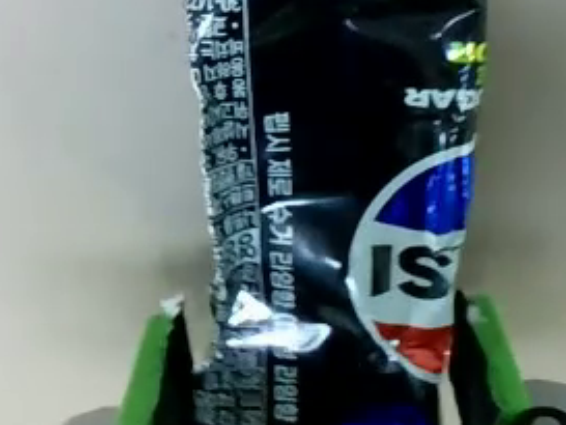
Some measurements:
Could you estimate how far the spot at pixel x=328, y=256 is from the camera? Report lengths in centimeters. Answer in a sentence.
In this image, the depth of the spot at pixel x=328, y=256 is roughly 11.9 centimeters.
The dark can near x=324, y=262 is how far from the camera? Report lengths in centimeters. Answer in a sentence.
The dark can near x=324, y=262 has a depth from the camera of 11.9 centimeters.
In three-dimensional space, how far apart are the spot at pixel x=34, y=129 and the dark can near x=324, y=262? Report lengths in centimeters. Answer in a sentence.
The spot at pixel x=34, y=129 and the dark can near x=324, y=262 sit about 8.1 centimeters from each other.
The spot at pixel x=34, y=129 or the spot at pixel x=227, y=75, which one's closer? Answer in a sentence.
Between the spot at pixel x=227, y=75 and the spot at pixel x=34, y=129, the lens is nearest to the spot at pixel x=227, y=75.
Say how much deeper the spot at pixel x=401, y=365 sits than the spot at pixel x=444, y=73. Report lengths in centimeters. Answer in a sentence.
The offset in depth of the spot at pixel x=401, y=365 relative to the spot at pixel x=444, y=73 is 2.2 centimeters.
